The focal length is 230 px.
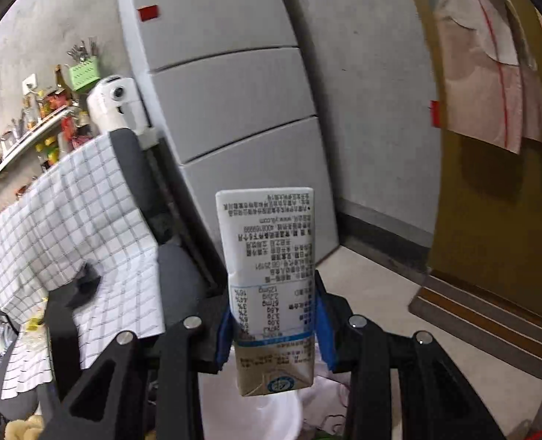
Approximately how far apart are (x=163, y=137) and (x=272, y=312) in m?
0.67

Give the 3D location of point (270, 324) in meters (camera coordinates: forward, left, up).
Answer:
(0.094, 0.000, -0.046)

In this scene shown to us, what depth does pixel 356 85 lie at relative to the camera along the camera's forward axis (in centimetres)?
63.3

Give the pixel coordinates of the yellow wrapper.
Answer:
[34,323]

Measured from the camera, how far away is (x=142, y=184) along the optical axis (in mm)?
535

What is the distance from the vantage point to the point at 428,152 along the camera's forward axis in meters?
0.55

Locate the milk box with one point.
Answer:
(270,271)

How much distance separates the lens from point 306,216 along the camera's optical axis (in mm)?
98

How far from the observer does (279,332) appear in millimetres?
94

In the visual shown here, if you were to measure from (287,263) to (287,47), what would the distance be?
0.78 m

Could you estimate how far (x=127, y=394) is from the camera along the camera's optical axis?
0.137 ft

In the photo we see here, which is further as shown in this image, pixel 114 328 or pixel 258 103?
pixel 258 103

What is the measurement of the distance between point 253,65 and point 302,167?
0.39 meters

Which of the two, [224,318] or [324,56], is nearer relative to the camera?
[224,318]

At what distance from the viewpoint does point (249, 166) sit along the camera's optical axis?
658 millimetres

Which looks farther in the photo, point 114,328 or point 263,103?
point 263,103

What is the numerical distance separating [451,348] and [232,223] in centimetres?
79.3

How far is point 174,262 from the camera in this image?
43.7 centimetres

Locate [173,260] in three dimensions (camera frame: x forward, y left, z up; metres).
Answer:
(0.447, 0.208, -0.085)
